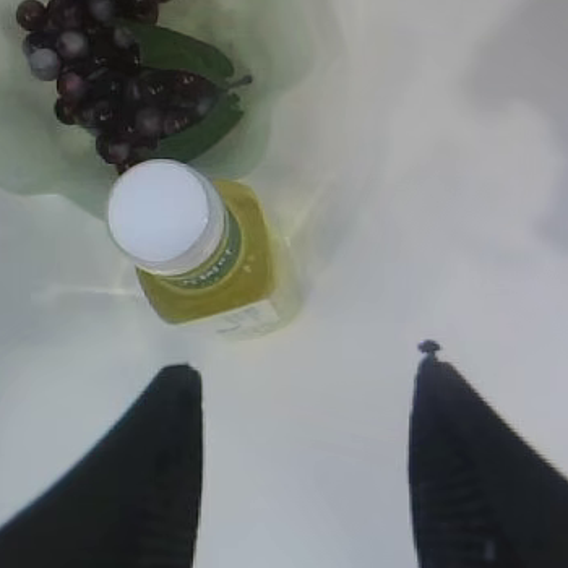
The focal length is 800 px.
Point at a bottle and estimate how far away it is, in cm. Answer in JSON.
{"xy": [210, 260], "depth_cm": 30.2}
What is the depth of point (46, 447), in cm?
47.0
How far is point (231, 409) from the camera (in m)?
0.47
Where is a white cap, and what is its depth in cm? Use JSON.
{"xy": [166, 213], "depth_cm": 28.4}
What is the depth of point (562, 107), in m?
0.49
